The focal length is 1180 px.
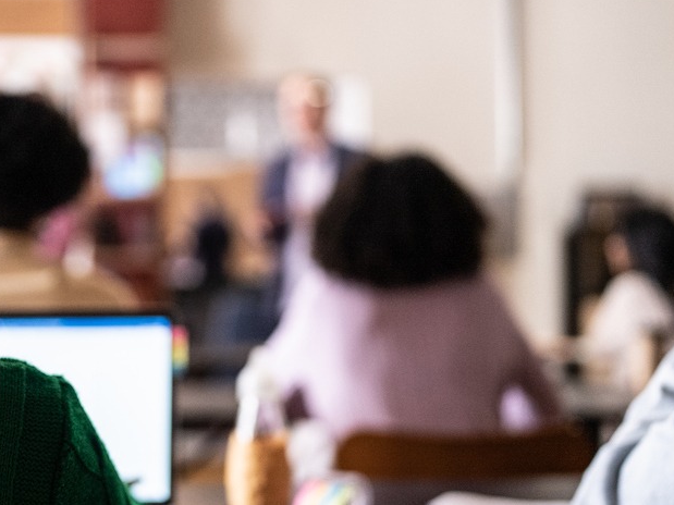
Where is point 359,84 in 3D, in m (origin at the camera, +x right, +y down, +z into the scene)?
(0.13, -0.98, 6.89)

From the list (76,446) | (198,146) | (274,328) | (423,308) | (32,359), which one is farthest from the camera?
(198,146)

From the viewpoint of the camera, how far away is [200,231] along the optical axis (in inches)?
265

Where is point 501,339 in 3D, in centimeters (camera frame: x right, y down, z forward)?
(34, 18, 249)

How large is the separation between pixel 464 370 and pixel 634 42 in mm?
4864

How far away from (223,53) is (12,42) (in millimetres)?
2462

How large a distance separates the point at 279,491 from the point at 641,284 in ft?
8.87

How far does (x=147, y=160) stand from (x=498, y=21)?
2.19 metres

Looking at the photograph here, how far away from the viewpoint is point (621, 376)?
3802 millimetres

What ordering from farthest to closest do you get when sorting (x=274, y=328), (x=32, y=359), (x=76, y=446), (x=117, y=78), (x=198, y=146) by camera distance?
1. (x=198, y=146)
2. (x=117, y=78)
3. (x=274, y=328)
4. (x=32, y=359)
5. (x=76, y=446)

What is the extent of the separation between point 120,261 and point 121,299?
13.4 ft

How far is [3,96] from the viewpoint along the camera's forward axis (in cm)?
238

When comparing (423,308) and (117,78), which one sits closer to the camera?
(423,308)

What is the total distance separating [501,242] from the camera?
6.90 m

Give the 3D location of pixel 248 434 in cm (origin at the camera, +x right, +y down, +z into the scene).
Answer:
(-14, 28, 180)

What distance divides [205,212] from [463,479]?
216 inches

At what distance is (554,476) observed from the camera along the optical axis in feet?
6.95

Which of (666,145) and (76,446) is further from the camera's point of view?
(666,145)

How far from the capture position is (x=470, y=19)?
22.6 feet

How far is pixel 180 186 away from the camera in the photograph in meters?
8.90

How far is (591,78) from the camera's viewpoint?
6.90m

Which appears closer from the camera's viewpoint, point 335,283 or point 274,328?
point 335,283

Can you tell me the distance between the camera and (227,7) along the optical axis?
6.70 m
